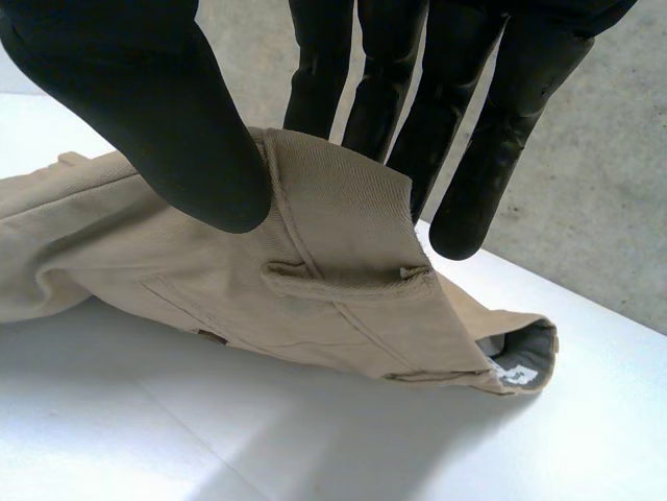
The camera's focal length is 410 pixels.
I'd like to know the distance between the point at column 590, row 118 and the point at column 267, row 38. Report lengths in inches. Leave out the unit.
22.2
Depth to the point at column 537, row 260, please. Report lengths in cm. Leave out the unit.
62.6
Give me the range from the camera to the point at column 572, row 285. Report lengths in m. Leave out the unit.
0.607
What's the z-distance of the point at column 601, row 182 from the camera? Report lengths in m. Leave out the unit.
0.558
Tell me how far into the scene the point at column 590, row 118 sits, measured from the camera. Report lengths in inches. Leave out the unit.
21.6
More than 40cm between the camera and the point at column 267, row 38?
yes
